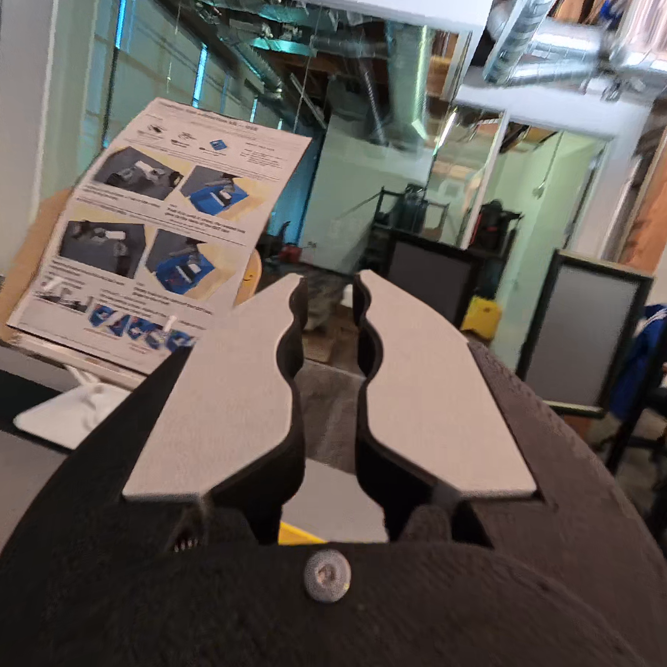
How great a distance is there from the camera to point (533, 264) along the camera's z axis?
443.0 cm

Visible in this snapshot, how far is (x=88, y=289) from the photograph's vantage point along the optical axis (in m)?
0.535

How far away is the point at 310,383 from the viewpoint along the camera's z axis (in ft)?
8.908

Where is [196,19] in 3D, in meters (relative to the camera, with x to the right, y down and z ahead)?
(-1.638, -3.742, 4.370)

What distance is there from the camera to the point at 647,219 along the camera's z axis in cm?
236.1

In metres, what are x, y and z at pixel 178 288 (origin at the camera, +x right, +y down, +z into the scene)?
(-0.209, -0.063, 0.527)

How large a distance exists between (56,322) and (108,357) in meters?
0.093

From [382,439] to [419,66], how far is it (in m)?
4.883

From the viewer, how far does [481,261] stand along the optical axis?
845mm

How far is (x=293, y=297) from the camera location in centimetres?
11.4

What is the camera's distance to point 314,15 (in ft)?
10.618

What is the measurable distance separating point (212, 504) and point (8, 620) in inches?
1.04

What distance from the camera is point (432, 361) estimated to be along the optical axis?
0.299ft

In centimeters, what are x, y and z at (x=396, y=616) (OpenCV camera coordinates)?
(0.7, 3.3, 5.0)

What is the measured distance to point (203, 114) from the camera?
62.9 centimetres

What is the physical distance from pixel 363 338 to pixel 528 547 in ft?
0.182

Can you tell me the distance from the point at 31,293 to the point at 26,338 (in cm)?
6.4
